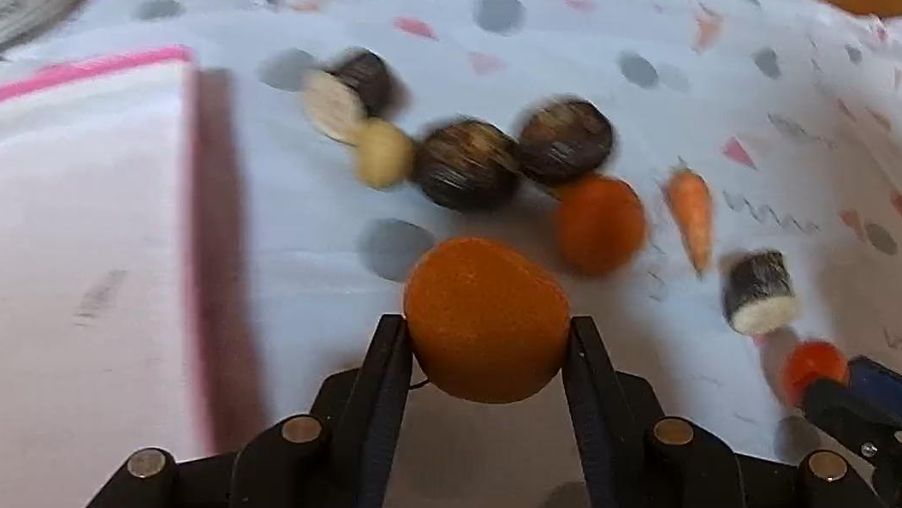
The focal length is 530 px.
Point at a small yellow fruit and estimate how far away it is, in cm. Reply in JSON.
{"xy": [384, 155], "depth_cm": 20.8}
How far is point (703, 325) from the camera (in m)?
0.209
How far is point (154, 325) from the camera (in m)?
0.154
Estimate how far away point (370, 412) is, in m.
0.086
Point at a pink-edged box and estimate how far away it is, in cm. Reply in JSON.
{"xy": [36, 279], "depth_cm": 15.1}
